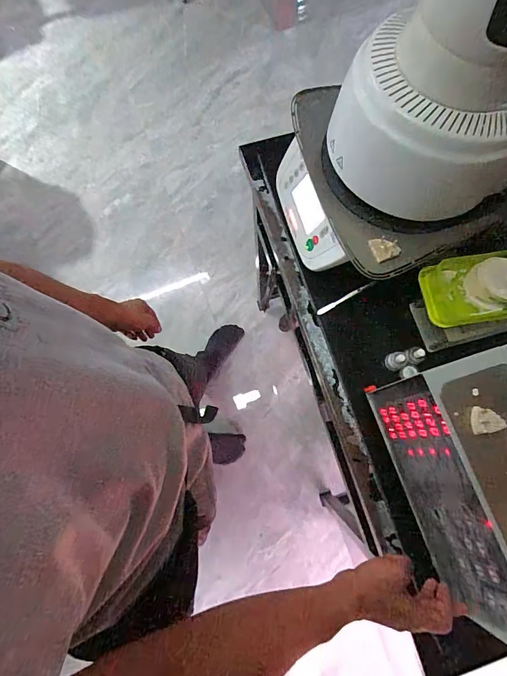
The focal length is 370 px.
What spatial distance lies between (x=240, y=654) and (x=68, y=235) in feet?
4.986

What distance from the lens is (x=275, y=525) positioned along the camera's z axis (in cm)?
130.7

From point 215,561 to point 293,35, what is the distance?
2269mm

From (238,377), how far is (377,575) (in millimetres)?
996

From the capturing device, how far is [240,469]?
1.316 m

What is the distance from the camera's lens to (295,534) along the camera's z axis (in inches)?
51.01

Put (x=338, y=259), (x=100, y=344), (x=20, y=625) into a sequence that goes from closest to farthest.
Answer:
(x=20, y=625), (x=100, y=344), (x=338, y=259)

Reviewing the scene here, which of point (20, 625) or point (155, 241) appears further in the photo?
point (155, 241)

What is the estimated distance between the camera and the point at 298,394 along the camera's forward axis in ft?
4.633

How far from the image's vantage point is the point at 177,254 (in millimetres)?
1556

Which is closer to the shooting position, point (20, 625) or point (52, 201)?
point (20, 625)

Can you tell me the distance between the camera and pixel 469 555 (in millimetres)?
484

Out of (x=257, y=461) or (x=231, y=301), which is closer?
(x=257, y=461)

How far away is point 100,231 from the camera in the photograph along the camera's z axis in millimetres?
1542

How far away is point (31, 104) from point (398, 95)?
6.313 ft

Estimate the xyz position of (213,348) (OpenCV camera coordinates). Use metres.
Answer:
(-0.147, 0.038, 1.408)

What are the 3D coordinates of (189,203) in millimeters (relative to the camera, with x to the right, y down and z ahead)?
(-284, -599, 1636)

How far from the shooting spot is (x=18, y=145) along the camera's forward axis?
1666mm

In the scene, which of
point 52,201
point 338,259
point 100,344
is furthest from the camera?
point 52,201

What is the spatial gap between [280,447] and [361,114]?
43.71 inches

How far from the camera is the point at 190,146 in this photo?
1.700 meters

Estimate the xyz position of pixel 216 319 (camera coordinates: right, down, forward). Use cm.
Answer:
(-14.3, -7.3, 145.9)

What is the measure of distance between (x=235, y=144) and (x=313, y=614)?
175.6 centimetres
